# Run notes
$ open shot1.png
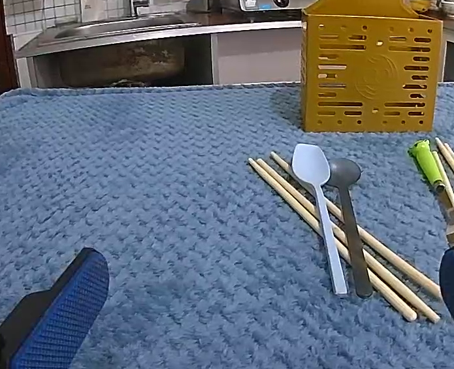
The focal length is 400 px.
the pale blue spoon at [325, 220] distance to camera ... 0.28 m
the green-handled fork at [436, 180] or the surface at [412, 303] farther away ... The green-handled fork at [436, 180]
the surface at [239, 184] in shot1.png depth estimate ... 0.35 m
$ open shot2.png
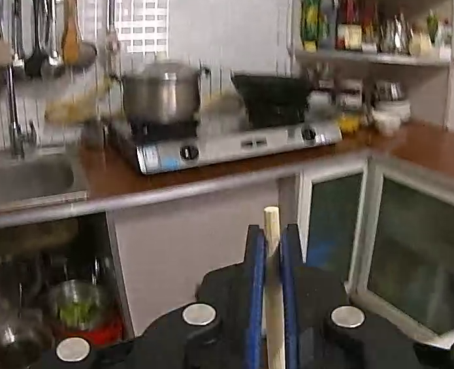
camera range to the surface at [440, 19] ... 1.47 m
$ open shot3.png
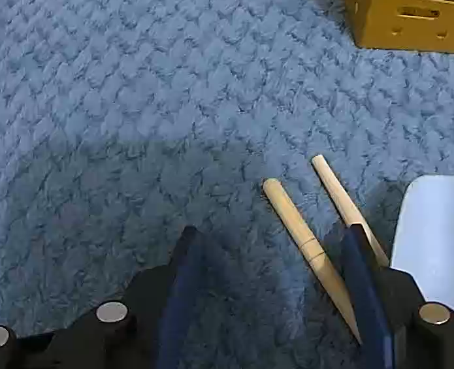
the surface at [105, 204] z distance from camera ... 0.14 m
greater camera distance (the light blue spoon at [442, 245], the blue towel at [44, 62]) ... The blue towel
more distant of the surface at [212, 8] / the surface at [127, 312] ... The surface at [212, 8]
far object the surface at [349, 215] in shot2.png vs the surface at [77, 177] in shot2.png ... The surface at [349, 215] in shot2.png
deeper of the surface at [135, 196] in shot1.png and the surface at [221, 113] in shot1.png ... The surface at [221, 113] in shot1.png
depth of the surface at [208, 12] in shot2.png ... 1.50 m
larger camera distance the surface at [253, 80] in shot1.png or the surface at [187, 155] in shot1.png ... The surface at [253, 80] in shot1.png
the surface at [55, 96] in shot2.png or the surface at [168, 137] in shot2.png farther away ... The surface at [55, 96] in shot2.png
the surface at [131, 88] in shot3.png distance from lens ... 0.16 m
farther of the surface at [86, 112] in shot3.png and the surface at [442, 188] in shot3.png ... The surface at [86, 112] in shot3.png
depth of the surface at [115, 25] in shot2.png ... 1.34 m
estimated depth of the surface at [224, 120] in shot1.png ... 0.48 m
